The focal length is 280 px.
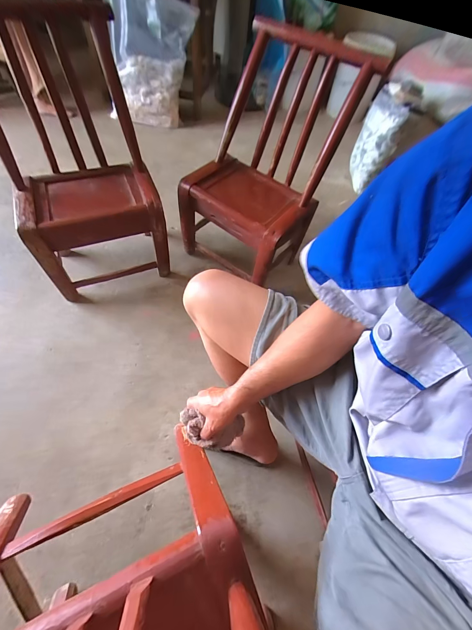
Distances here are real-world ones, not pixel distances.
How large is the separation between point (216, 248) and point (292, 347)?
0.88 metres

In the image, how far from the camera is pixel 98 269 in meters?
1.10

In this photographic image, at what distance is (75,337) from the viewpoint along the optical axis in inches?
34.61

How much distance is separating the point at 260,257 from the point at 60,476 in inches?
30.49

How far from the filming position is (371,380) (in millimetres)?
301

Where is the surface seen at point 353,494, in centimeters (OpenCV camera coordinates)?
(17.1, 26.0, 40.3)

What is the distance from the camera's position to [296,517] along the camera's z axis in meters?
0.68

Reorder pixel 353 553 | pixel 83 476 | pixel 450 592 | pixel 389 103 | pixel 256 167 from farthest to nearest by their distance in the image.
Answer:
pixel 389 103, pixel 256 167, pixel 83 476, pixel 353 553, pixel 450 592

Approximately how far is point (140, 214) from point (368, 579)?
0.88 metres

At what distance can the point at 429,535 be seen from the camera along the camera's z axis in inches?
10.04

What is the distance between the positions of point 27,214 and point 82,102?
1.307 ft

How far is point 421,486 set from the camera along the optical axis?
26.1 cm

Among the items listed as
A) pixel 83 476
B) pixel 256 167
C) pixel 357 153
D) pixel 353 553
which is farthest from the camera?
pixel 357 153

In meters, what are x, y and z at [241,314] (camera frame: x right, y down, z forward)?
(0.009, -0.001, 0.493)

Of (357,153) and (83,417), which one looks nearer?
(83,417)

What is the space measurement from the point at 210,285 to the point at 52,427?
2.007 feet

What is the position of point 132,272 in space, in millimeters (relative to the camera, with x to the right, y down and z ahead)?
(-368, -149, 986)

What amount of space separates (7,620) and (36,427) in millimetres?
363

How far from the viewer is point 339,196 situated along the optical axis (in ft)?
5.03

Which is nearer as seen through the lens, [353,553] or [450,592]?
[450,592]

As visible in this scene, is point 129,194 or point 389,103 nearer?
point 129,194

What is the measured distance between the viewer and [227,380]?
0.57 metres

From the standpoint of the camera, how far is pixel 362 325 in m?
0.38
